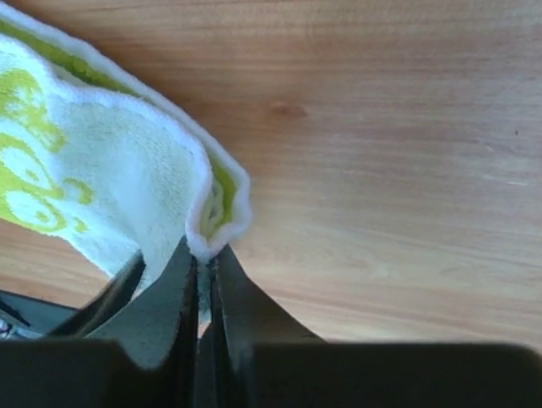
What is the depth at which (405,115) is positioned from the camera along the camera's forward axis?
0.13 m

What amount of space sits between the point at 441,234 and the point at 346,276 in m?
0.06

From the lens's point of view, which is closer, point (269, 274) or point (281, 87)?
point (281, 87)

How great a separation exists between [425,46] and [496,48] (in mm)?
13

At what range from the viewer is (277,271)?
23.8 centimetres

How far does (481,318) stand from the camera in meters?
0.22

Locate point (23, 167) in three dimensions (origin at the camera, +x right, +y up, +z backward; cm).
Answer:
(-8.9, 1.3, -17.7)

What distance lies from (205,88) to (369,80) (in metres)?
0.04

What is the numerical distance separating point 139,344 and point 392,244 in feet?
0.43

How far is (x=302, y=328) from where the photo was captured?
0.272ft

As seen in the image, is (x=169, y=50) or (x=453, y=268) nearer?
(x=169, y=50)

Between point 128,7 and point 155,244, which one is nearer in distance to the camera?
point 128,7

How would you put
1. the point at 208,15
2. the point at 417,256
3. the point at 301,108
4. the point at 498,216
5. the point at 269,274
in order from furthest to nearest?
1. the point at 269,274
2. the point at 417,256
3. the point at 498,216
4. the point at 301,108
5. the point at 208,15

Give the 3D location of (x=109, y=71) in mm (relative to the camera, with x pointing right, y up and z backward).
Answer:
(-44, 36, -134)

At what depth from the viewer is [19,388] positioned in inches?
1.21

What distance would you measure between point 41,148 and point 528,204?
0.483ft

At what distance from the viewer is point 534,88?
115 mm

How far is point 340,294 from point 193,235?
5.00 inches

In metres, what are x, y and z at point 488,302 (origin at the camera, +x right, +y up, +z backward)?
(0.082, -0.037, -0.209)

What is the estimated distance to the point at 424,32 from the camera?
0.11 meters

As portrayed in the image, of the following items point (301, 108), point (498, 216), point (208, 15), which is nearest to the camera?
point (208, 15)

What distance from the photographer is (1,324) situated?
0.55m

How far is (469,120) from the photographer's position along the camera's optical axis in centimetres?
12.7
